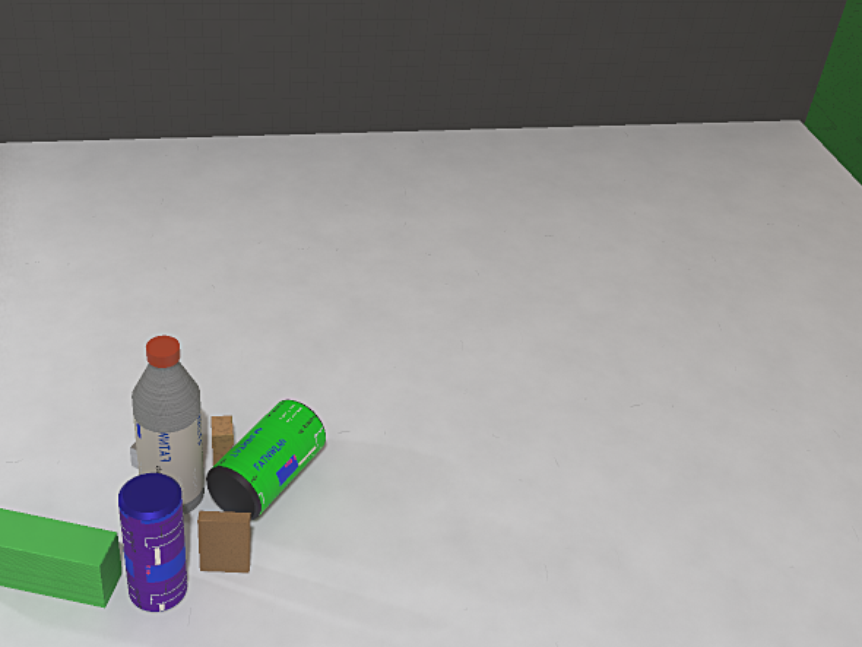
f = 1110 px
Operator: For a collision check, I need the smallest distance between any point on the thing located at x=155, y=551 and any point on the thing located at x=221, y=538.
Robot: approximately 15 mm
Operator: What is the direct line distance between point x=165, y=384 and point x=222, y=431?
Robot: approximately 134 mm
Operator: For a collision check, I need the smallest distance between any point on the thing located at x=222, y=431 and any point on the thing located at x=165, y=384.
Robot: approximately 18 mm
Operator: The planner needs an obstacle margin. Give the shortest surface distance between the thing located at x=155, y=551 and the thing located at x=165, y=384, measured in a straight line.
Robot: approximately 61 mm
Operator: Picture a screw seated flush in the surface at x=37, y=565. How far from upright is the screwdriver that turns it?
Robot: approximately 90 degrees
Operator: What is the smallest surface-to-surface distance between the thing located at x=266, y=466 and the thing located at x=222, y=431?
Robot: approximately 5 mm
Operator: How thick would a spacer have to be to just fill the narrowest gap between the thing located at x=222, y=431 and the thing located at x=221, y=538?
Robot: approximately 117 mm
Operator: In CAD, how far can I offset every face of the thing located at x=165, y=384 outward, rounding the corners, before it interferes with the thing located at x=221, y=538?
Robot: approximately 61 mm
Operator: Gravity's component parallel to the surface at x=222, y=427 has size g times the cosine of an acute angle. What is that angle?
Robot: approximately 89 degrees
